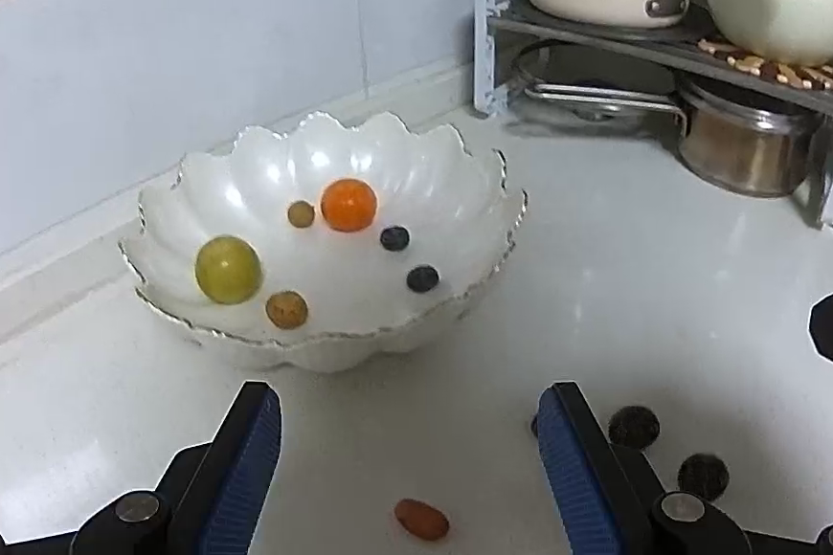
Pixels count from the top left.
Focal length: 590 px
Prompt: In a Cartesian frame with y pointing up over the image, would subtracting the y of the dark berry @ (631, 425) from the y of the yellow-green fruit @ (226, 270) give a negative or positive number?
Response: Positive.

Prompt: If the photo is revealed on screen with a downward wipe, which of the dark berry or the yellow-green fruit @ (226, 270) shows up first?
Response: The yellow-green fruit.

Prompt: Looking through the camera, which side of the dark berry does the yellow-green fruit @ (226, 270) not sit on, left or right?
Response: Right.

Prompt: Would pushing the dark berry away from the yellow-green fruit @ (226, 270) send it rightward in this image?
Response: Yes.

